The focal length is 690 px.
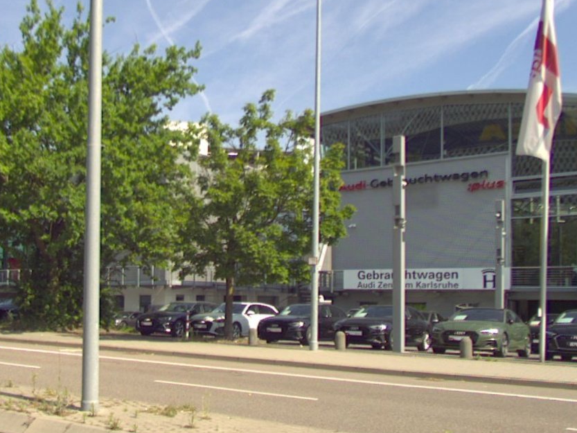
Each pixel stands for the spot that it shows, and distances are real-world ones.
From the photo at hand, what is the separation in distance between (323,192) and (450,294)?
1834cm

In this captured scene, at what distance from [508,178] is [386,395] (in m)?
27.2

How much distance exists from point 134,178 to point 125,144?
3.19m

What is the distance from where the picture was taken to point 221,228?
21925mm

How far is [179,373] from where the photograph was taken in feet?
43.7

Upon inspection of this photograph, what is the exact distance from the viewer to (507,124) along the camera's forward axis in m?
36.6

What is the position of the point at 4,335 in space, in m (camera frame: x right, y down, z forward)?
(-9.96, 4.05, 22.93)

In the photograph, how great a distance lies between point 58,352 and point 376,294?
2282 centimetres

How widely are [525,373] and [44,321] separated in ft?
57.4

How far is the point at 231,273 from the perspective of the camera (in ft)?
65.9

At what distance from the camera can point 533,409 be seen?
9.96m

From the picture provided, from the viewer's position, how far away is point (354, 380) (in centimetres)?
1366

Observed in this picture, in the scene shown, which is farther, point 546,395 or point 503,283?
point 503,283

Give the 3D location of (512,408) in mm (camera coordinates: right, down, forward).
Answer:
(2960, 2557, 10169)

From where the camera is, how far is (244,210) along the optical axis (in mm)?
20386

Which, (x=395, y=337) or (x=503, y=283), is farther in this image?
(x=503, y=283)

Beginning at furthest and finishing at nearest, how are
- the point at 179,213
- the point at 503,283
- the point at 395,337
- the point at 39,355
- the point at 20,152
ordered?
1. the point at 503,283
2. the point at 20,152
3. the point at 179,213
4. the point at 395,337
5. the point at 39,355

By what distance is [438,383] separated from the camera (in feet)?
44.7

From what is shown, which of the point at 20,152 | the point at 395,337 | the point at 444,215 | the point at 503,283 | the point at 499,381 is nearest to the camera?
the point at 499,381

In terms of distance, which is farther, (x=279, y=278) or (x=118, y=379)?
(x=279, y=278)

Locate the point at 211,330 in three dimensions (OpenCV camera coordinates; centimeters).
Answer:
(-260, 377, 2349)

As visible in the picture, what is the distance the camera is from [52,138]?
74.3 feet

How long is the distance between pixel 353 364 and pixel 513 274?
20577mm
